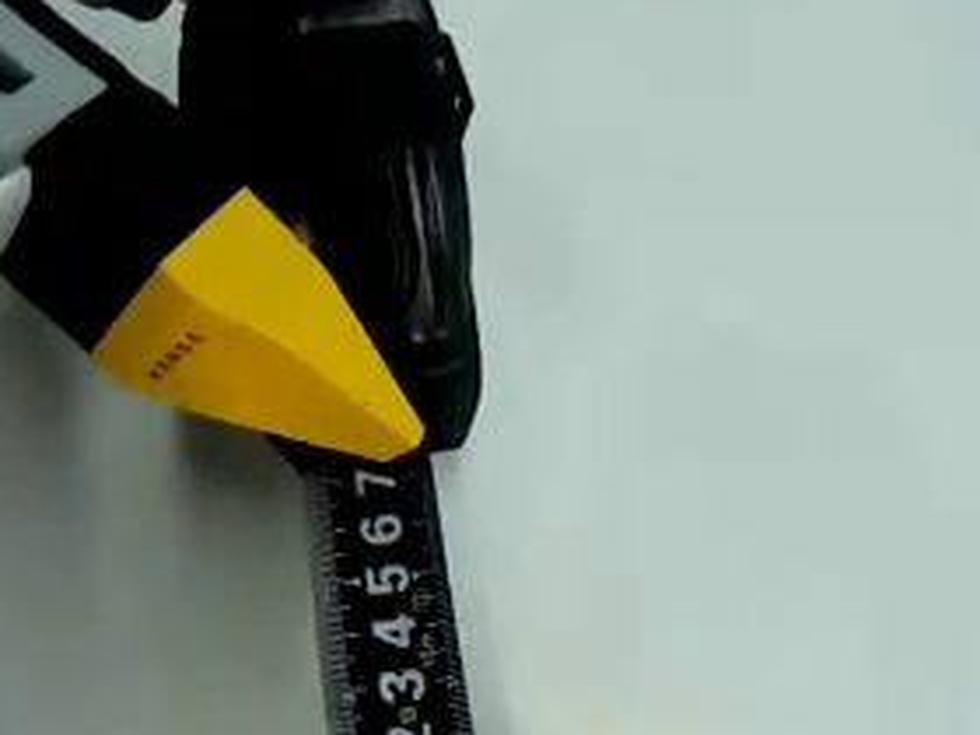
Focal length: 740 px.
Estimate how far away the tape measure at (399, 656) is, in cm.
12.4
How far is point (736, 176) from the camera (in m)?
0.187
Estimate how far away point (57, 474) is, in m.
0.161
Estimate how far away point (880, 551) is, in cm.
13.8
